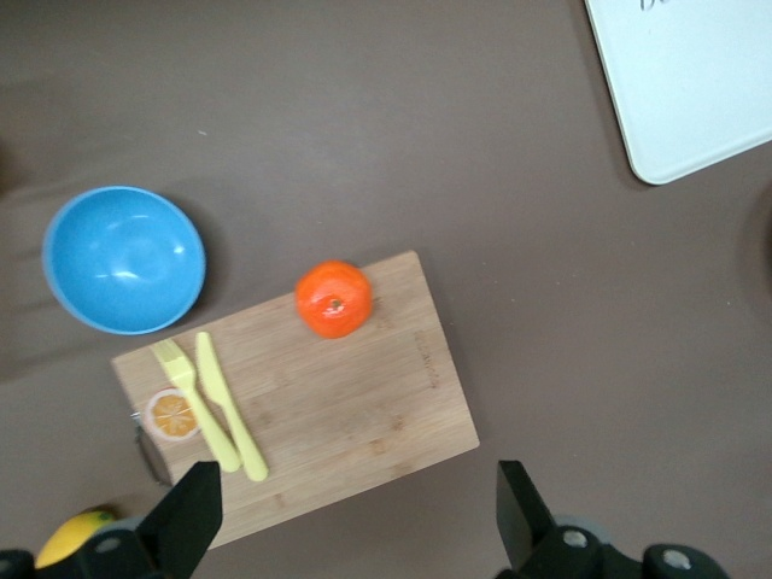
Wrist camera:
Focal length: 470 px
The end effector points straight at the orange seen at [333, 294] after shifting forty-two millimetres to the left and thirty-nine millimetres up.
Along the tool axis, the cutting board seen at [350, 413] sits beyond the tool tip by three hundred thirty-six millimetres.
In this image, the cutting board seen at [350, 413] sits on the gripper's left.
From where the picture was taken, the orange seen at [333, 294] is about four hundred twenty-seven millimetres away.
